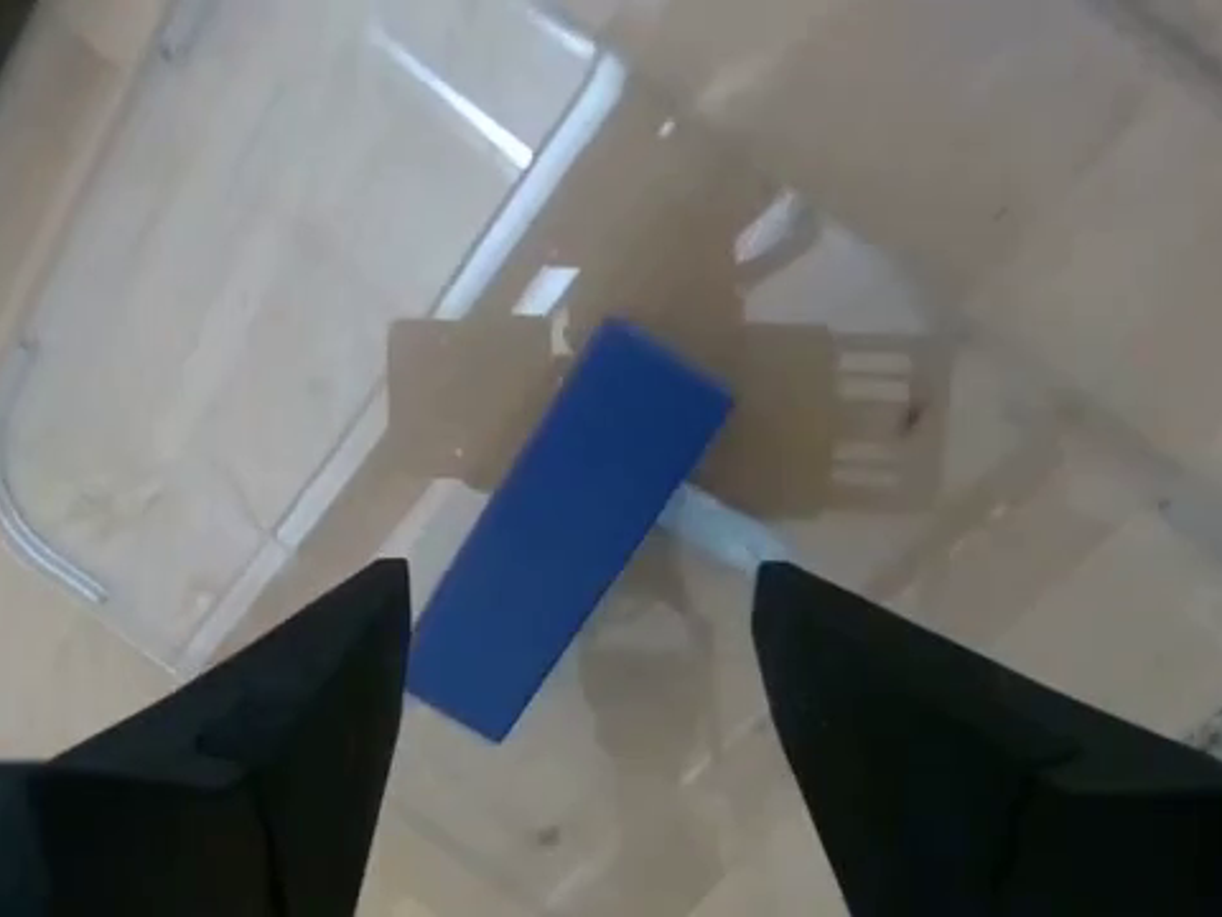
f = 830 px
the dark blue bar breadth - 0.024 metres
